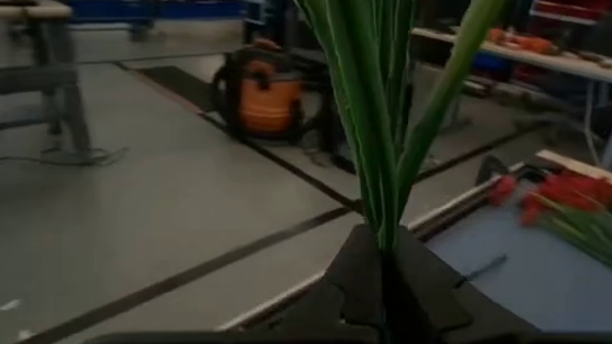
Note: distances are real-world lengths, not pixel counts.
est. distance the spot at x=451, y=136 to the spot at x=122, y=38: 391 cm.
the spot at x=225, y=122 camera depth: 315 cm.
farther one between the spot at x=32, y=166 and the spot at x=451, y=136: The spot at x=451, y=136.
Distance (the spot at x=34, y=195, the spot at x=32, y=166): 34 cm.
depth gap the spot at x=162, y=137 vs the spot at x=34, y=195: 73 cm.
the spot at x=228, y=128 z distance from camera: 313 cm.
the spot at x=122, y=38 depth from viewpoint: 505 cm.
